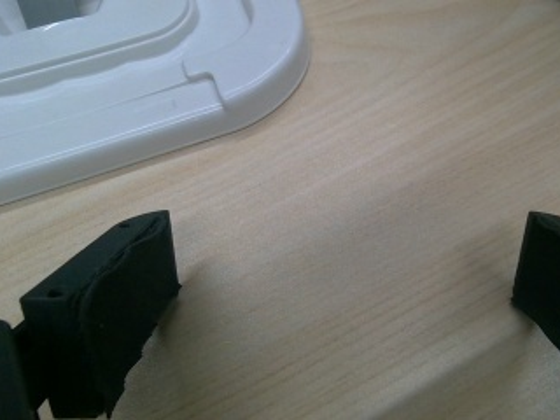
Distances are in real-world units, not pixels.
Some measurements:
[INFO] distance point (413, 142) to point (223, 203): 0.06 m.
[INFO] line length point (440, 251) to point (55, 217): 0.11 m.
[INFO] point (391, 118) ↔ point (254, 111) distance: 0.04 m.
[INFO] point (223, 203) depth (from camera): 0.11 m.
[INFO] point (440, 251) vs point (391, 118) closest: Point (440, 251).
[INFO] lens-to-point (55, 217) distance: 0.12 m.
